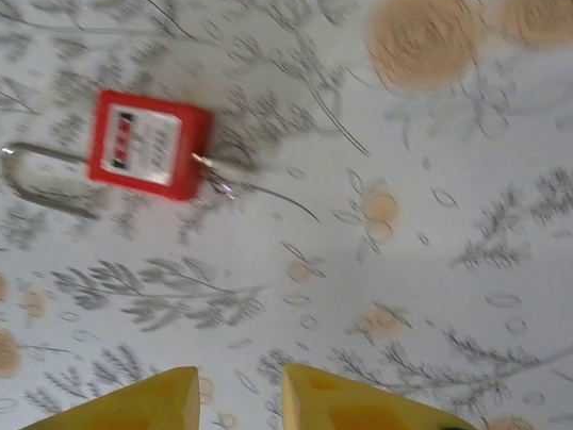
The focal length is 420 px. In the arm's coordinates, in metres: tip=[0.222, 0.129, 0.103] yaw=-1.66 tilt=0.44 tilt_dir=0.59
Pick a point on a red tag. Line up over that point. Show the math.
Red tag: at (147, 144)
Spot straight below the gripper: (296, 287)
Error right in the image: about -0.056 m
Error up in the image: about 0.061 m
Image right, in the arm's axes = (cos(yaw), sin(yaw)) = (cos(-1.66), sin(-1.66)) = (-0.089, -0.996)
Image up, in the arm's axes = (-sin(yaw), cos(yaw)) = (0.996, -0.089)
Move = error right * image right + error up * image up = -0.056 * (-0.089, -0.996) + 0.061 * (0.996, -0.089) = (0.066, 0.050) m
New position = tip + move = (0.222, 0.129) + (0.066, 0.050) = (0.288, 0.179) m
Length of the move = sqrt(0.066^2 + 0.050^2) = 0.083 m
Lined up before moving (within 0.02 m)? 0.083 >= 0.02, so no
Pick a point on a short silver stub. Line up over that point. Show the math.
Short silver stub: at (202, 160)
Spot straight below the gripper: (296, 287)
Error right in the image: about -0.037 m
Error up in the image: about 0.055 m
Image right, in the arm's axes = (cos(yaw), sin(yaw)) = (cos(-1.66), sin(-1.66)) = (-0.089, -0.996)
Image up, in the arm's axes = (-sin(yaw), cos(yaw)) = (0.996, -0.089)
Move = error right * image right + error up * image up = -0.037 * (-0.089, -0.996) + 0.055 * (0.996, -0.089) = (0.058, 0.032) m
New position = tip + move = (0.222, 0.129) + (0.058, 0.032) = (0.280, 0.161) m
Length of the move = sqrt(0.058^2 + 0.032^2) = 0.066 m
Lined up before moving (within 0.02 m)? 0.066 >= 0.02, so no
